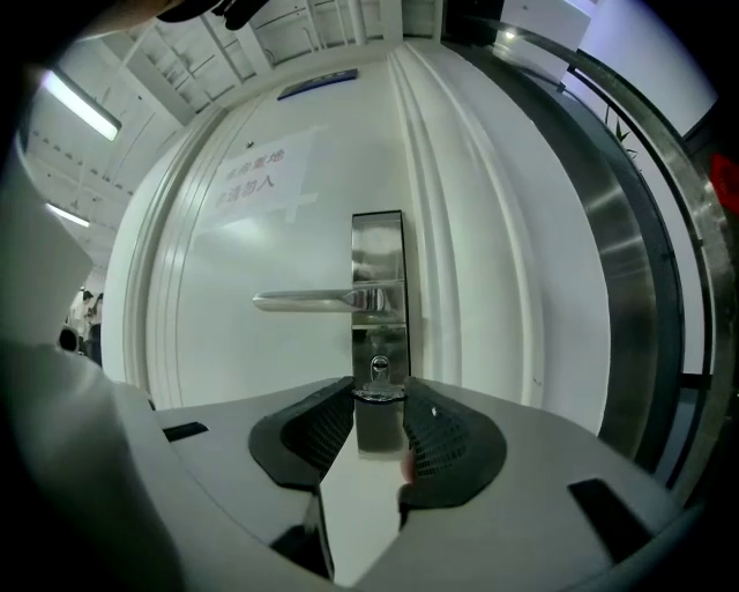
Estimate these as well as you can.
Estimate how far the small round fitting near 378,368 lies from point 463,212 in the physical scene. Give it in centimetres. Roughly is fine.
I'd say 20 cm.
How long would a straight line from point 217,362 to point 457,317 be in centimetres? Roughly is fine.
My estimate is 37 cm.
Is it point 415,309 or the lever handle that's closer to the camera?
the lever handle
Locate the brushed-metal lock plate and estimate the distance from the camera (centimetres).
378,250, 21 cm
